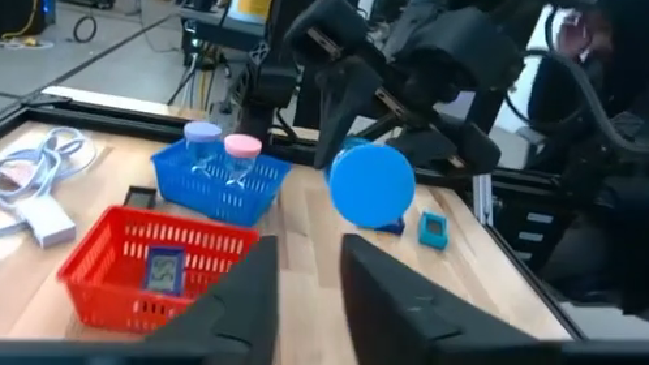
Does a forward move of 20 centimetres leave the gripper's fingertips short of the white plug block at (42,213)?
Yes

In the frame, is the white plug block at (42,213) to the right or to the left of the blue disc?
left

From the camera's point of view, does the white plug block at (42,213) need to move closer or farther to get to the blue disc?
closer

